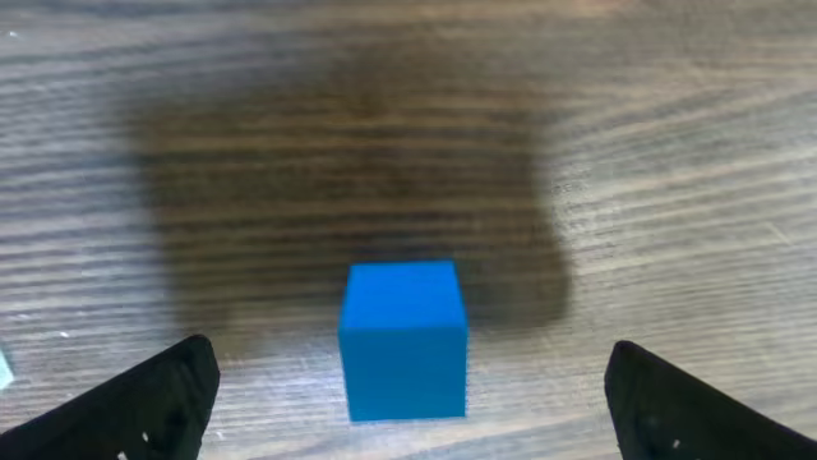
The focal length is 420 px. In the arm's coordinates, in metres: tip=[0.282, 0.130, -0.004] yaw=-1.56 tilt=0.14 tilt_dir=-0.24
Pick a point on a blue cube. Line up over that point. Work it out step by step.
Blue cube: pixel (404, 321)
Where the gripper would land: (407, 362)
Offset right in the image ≈ -0.002 m
Offset up in the image ≈ 0.018 m
Image right, in the arm's axes = (cos(yaw), sin(yaw)) = (cos(-1.56), sin(-1.56)) = (0.011, -1.000)
Image up, in the arm's axes = (-sin(yaw), cos(yaw)) = (1.000, 0.011)
Move = offset right * image right + offset up * image up = -0.002 * (0.011, -1.000) + 0.018 * (1.000, 0.011) = (0.018, 0.002) m
Goal = tip + move = (0.282, 0.130) + (0.018, 0.002) = (0.300, 0.132) m
Length of the move = sqrt(0.018^2 + 0.002^2) = 0.018 m
Lined up before the move (within 0.02 m)? 0.018 < 0.02, so yes
